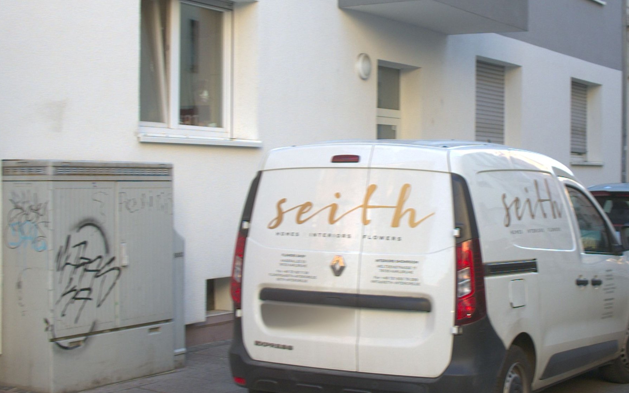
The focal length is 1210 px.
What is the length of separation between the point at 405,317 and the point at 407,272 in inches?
9.5

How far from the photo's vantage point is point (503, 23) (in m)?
13.5

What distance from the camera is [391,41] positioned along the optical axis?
43.6ft

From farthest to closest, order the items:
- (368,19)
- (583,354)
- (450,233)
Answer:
(368,19) > (583,354) > (450,233)

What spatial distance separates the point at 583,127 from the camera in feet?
66.2

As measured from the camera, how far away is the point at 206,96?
11.4m

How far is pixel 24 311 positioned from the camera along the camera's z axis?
8202 millimetres

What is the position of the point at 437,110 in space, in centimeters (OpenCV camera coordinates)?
(147, -101, 1443)

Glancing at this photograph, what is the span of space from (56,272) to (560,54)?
12.0m

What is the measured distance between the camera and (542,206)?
7431 millimetres

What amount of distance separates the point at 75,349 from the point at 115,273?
0.64m

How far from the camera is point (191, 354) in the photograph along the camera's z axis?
9.52m

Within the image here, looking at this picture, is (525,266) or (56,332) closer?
(525,266)

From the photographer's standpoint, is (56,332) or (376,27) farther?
(376,27)

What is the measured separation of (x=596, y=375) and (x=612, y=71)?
1323 centimetres

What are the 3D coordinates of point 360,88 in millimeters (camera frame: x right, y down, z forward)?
(482, -1132, 12721)

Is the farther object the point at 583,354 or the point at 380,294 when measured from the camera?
the point at 583,354

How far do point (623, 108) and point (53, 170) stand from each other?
1514cm

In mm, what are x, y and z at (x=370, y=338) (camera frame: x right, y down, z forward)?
(308, 780, 6684)

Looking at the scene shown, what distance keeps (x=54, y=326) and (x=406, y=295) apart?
2.73m

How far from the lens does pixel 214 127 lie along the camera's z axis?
11.4 m

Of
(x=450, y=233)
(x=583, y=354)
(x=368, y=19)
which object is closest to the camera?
(x=450, y=233)

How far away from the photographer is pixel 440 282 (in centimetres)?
652
